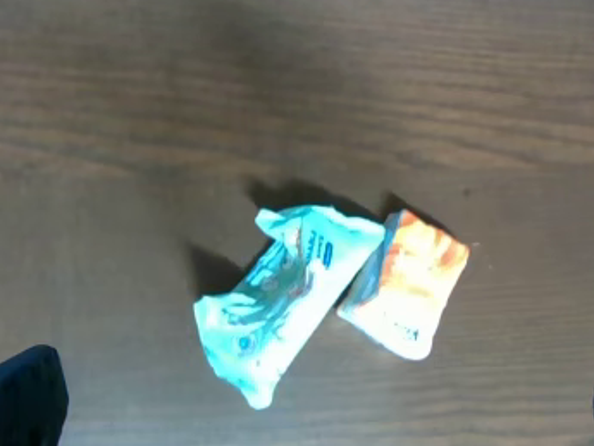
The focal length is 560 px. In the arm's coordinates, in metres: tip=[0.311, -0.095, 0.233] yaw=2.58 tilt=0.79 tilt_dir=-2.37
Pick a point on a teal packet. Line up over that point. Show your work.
Teal packet: at (257, 321)
Going straight down, the gripper lands at: (232, 362)
Offset right in the image ≈ 0.012 m
Offset up in the image ≈ 0.020 m
Image right, in the arm's axes = (cos(yaw), sin(yaw)) = (cos(2.58), sin(2.58)) = (-0.846, 0.533)
Image up, in the arm's axes = (-sin(yaw), cos(yaw)) = (-0.533, -0.846)
Move = offset right × image right + offset up × image up = 0.012 × (-0.846, 0.533) + 0.020 × (-0.533, -0.846) = (-0.021, -0.011) m
Goal = tip + move = (0.311, -0.095) + (-0.021, -0.011) = (0.290, -0.106) m
Distance to move = √((-0.021)² + (-0.011)²) = 0.024 m
Already lined up (within 0.02 m)? 0.024 ≥ 0.02, so no
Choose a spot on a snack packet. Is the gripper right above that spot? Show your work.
Snack packet: at (395, 303)
Going straight down, the gripper lands at: (232, 362)
Offset right in the image ≈ 0.089 m
Offset up in the image ≈ 0.033 m
Image right, in the arm's axes = (cos(yaw), sin(yaw)) = (cos(2.58), sin(2.58)) = (-0.846, 0.533)
Image up, in the arm's axes = (-sin(yaw), cos(yaw)) = (-0.533, -0.846)
Move = offset right × image right + offset up × image up = 0.089 × (-0.846, 0.533) + 0.033 × (-0.533, -0.846) = (-0.093, 0.020) m
Goal = tip + move = (0.311, -0.095) + (-0.093, 0.020) = (0.218, -0.075) m
Distance to move = √((-0.093)² + 0.020²) = 0.095 m
Lined up (within 0.02 m)? 0.095 ≥ 0.02, so no
